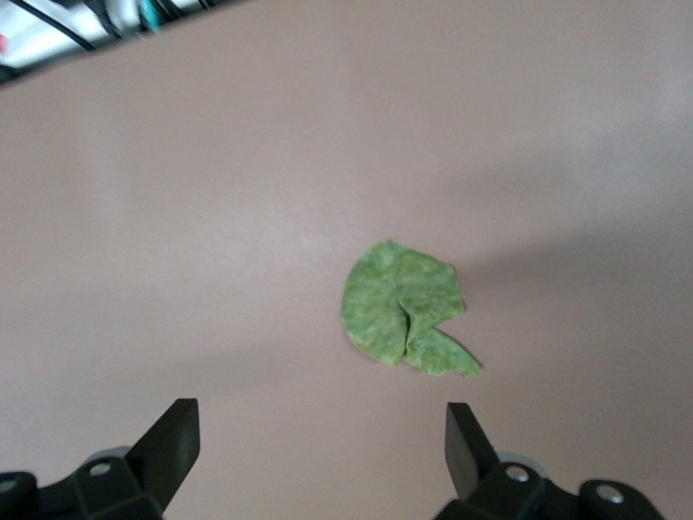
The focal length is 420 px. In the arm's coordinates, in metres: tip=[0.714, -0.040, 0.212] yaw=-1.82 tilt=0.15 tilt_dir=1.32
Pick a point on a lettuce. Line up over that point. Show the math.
Lettuce: at (402, 310)
Going straight down, the gripper lands at: (374, 313)
Error right in the image: about 0.025 m
Error up in the image: about 0.004 m
Image right, in the arm's axes = (cos(yaw), sin(yaw)) = (cos(-1.82), sin(-1.82)) = (-0.247, -0.969)
Image up, in the arm's axes = (-sin(yaw), cos(yaw)) = (0.969, -0.247)
Move = error right * image right + error up * image up = 0.025 * (-0.247, -0.969) + 0.004 * (0.969, -0.247) = (-0.002, -0.025) m
Goal = tip + move = (0.714, -0.040) + (-0.002, -0.025) = (0.712, -0.065) m
Distance to move = sqrt((-0.002)^2 + (-0.025)^2) = 0.025 m
Lined up before the move (within 0.02 m)? 0.025 >= 0.02, so no
